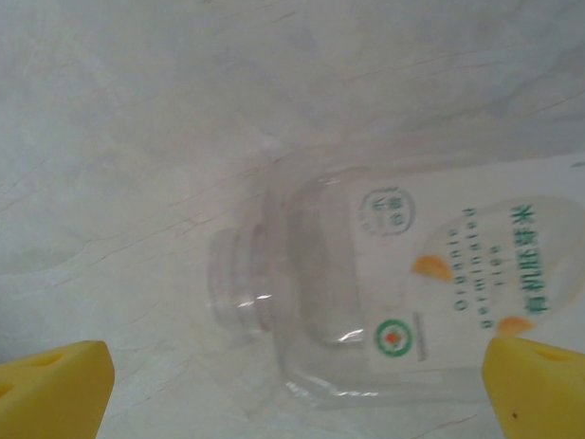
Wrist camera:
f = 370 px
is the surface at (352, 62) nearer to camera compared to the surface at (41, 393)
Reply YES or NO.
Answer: NO
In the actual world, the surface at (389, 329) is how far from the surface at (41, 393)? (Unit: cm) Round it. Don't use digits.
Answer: nine centimetres
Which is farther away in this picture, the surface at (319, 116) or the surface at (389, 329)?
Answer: the surface at (319, 116)
